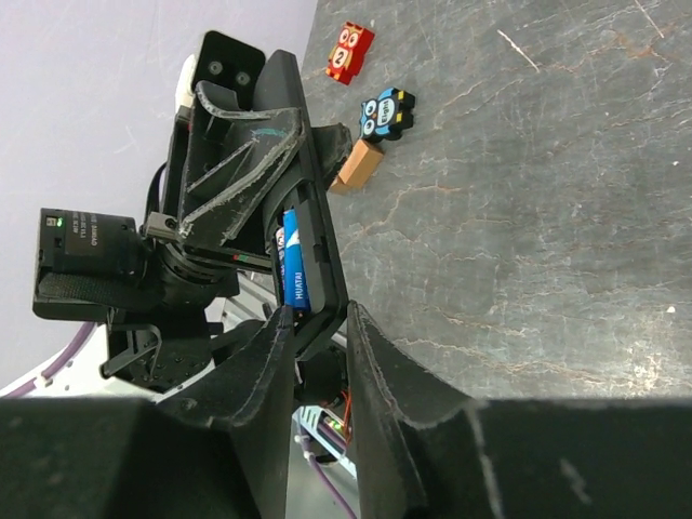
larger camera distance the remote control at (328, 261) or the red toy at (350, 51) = red toy
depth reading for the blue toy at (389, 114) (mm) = 507
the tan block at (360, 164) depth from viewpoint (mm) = 529
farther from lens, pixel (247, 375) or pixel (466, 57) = pixel (466, 57)
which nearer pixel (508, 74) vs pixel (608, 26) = pixel (608, 26)
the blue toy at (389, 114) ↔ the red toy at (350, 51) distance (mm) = 130
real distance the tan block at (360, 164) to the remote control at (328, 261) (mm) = 392
